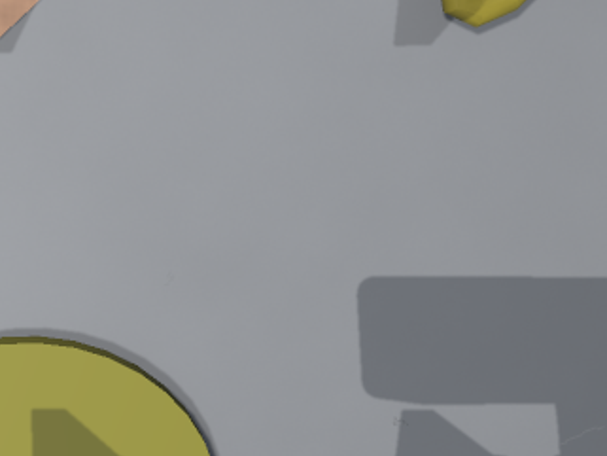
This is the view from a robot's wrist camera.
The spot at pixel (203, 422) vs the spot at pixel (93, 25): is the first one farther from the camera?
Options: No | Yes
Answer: Yes
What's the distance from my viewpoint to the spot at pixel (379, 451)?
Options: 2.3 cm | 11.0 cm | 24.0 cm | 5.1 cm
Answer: 24.0 cm
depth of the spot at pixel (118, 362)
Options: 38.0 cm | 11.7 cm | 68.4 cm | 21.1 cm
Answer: 21.1 cm
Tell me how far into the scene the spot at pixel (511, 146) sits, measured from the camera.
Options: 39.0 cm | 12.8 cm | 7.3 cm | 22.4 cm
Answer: 22.4 cm
